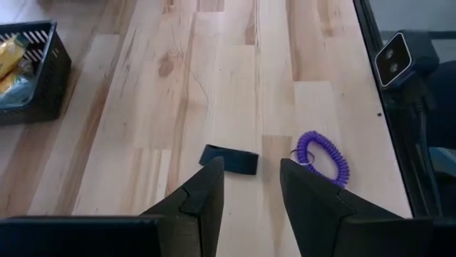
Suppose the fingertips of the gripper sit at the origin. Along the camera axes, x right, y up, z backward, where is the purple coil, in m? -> (0.073, 0.013, -0.123)
